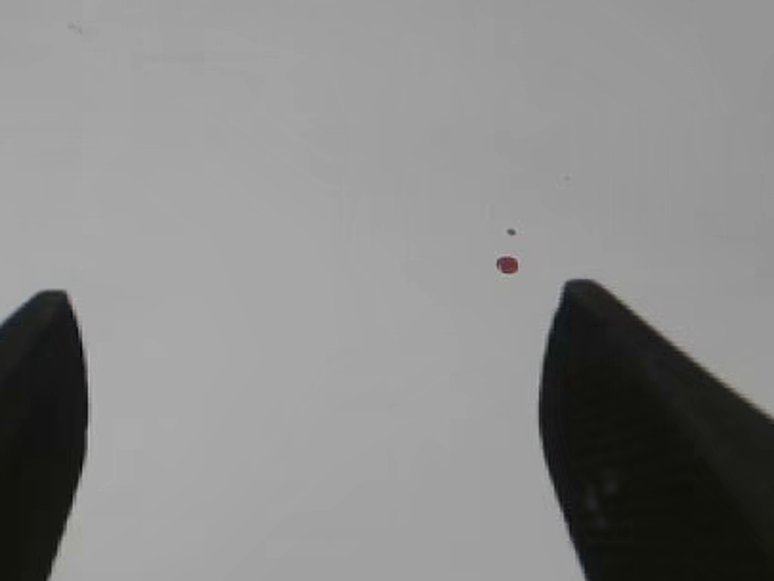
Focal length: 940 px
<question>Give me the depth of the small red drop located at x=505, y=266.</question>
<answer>~15.7 in</answer>
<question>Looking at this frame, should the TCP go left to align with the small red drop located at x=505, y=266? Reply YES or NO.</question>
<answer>NO</answer>
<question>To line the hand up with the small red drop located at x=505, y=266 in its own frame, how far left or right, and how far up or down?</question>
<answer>right 3.2 in, down 5.1 in</answer>
